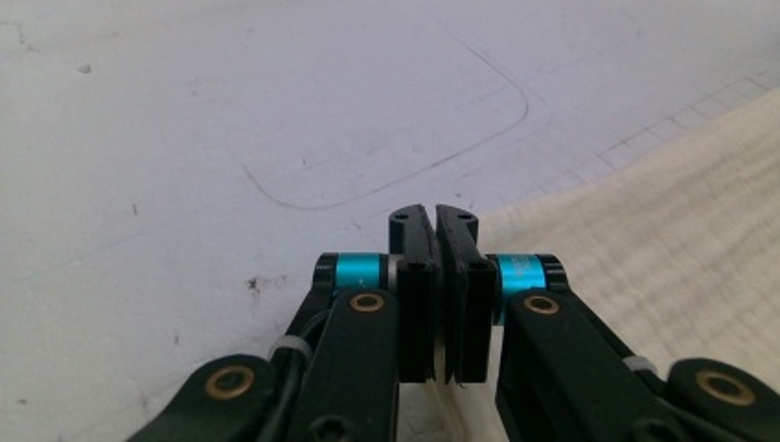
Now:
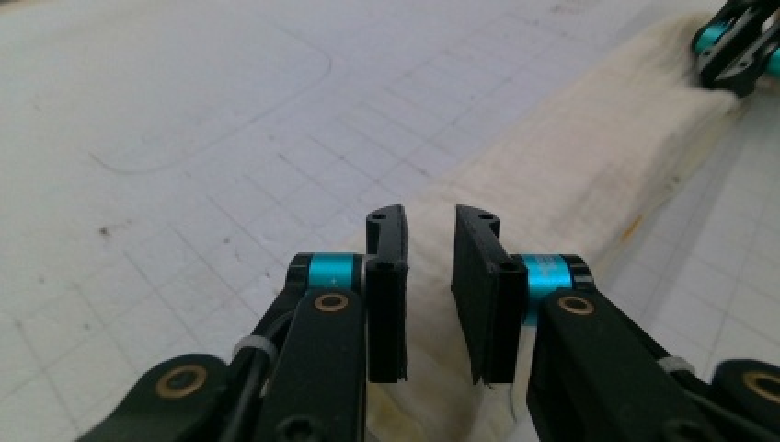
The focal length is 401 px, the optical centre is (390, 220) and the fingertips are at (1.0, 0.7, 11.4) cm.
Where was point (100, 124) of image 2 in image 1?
[258, 129]
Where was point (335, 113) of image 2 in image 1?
[537, 177]
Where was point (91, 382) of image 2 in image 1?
out of view
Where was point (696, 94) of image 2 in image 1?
out of view
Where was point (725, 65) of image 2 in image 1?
out of view
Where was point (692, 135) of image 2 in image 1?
out of view
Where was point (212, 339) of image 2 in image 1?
out of view
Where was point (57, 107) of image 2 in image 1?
[215, 97]
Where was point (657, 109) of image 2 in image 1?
out of view
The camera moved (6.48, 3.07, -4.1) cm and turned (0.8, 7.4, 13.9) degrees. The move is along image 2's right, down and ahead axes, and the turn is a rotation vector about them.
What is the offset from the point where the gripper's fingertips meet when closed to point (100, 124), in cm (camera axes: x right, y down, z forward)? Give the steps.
Same point in image 1: (258, 129)
Lens distortion: small
With the camera's turn undone = (258, 129) rotated by (-0.8, -7.4, -13.9) degrees = (180, 173)
Shift in x = 180 − 100 = 80 px
Pixels from centre = 180 − 390 = -210 px
Depth = (focal length × move right − pixels from centre × move ahead) / shift = (401 × 6.48 − (-210) × (-4.1)) / 80 = (2598.48 − 861) / 80 = 1737.48 / 80 = 21.7 cm
Right of the camera ≈ -15.9 cm
Down from the camera ≈ -5.3 cm
From the fingertips = (right, down, depth) − fingertips = (-15.9, -5.3, 21.7) − (1.0, 0.7, 11.4) = (-16.9, -6.0, 10.3) cm
Would closing now pinch that exact spot? no
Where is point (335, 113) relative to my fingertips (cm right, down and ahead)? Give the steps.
Same point in image 1: (537, 177)
Lens distortion: small
With the camera's turn undone = (537, 177) rotated by (-0.8, -7.4, -13.9) degrees = (468, 157)
Shift in x = 468 − 335 = 133 px
Pixels from centre = 468 − 390 = 78 px
Depth = (focal length × move right − pixels from centre × move ahead) / shift = (401 × 6.48 − 78 × (-4.1)) / 133 = (2598.48 − (-319.8)) / 133 = 2918.28 / 133 = 21.9 cm
Right of the camera = (x − centre x) × depth / focal length = (335 − 390) × 21.9 / 401 = -3.0 cm
Down from the camera = (y − centre y) × depth / focal length = (113 − 220) × 21.9 / 401 = -5.8 cm
From the fingertips = (right, down, depth) − fingertips = (-3.0, -5.8, 21.9) − (1.0, 0.7, 11.4) = (-4.0, -6.5, 10.5) cm
Would closing now pinch that exact spot? no
